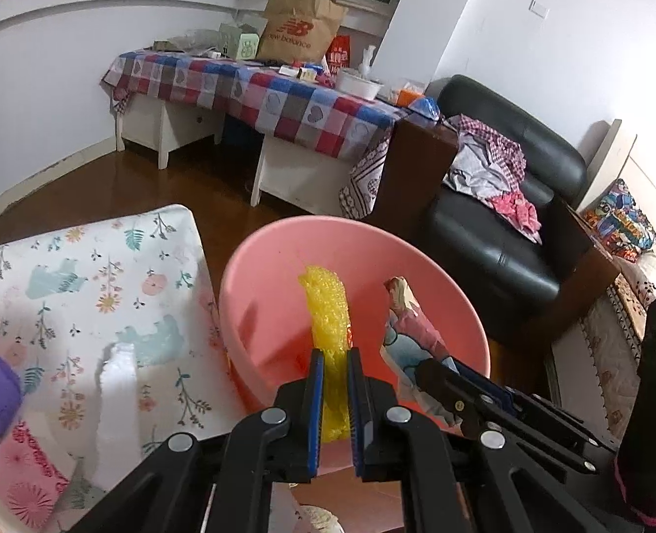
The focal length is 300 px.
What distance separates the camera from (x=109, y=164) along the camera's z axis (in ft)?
3.730

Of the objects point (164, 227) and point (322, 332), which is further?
point (164, 227)

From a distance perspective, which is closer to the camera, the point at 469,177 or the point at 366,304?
the point at 366,304

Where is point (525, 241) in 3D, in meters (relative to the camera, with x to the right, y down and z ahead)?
(0.700, -0.098, 0.915)

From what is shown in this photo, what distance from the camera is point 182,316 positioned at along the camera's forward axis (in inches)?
8.00

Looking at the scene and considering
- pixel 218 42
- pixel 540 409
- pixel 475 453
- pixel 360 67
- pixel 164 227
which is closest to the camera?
pixel 475 453

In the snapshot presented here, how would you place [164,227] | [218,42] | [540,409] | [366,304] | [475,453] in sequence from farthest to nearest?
[218,42] → [366,304] → [164,227] → [540,409] → [475,453]

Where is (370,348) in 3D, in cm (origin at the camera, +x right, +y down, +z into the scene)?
(5.4, 10.3, 36.9)

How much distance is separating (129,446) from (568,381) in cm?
122.7

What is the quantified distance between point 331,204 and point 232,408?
0.959 meters

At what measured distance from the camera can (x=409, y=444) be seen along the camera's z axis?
0.064 m

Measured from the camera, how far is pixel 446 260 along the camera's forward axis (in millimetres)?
884

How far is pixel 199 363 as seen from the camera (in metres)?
0.181

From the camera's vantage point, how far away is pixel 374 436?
0.236ft

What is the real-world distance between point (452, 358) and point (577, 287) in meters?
0.992

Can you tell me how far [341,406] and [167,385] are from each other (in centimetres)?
12.6

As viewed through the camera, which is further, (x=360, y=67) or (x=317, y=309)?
(x=360, y=67)

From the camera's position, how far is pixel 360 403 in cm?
8.4

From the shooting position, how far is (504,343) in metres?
1.004

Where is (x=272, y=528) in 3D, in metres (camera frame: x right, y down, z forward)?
(-0.032, 0.142, 0.118)

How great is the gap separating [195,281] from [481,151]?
114.6 centimetres

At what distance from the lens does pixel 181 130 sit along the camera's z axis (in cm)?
119.8

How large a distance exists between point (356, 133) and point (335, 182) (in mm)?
203
